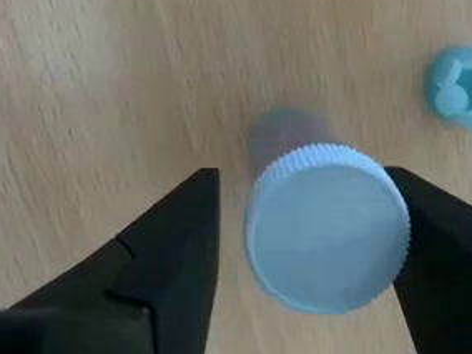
Width of the white cap seen at (x=328, y=231) please.
A: 1.3 cm
B: 2.5 cm

B

